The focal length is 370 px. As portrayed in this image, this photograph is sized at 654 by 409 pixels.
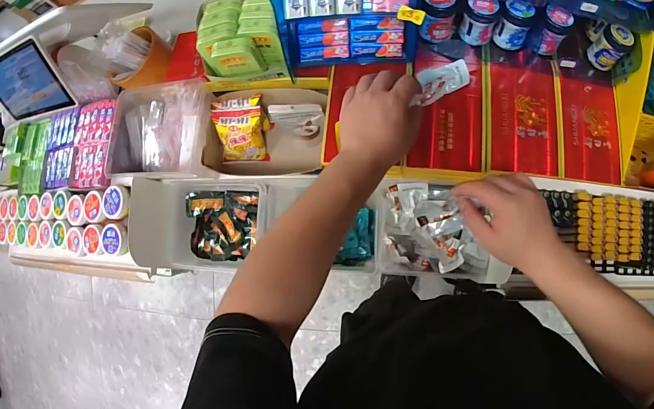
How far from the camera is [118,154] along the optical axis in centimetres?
61.6

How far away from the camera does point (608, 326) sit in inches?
10.46

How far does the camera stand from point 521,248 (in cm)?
33.8

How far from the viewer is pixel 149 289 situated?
150.7cm

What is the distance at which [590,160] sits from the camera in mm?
429

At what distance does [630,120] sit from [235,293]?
561 mm

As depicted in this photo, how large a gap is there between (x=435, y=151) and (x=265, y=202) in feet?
1.011

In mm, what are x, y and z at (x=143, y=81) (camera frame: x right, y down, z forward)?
(-334, -223, 578)

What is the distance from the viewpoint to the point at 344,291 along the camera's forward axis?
1344mm

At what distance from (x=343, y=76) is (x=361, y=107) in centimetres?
12.2

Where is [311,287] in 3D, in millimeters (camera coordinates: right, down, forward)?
(-16, 80, 351)

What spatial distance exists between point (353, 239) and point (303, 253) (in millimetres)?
342

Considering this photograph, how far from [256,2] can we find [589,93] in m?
0.492

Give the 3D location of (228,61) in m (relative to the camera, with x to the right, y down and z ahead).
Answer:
(-0.137, -0.189, 0.457)

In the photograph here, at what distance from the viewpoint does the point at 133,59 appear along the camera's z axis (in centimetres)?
50.7

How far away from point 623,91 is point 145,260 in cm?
82.4

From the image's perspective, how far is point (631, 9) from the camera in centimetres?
33.6

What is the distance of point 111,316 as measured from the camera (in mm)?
1525
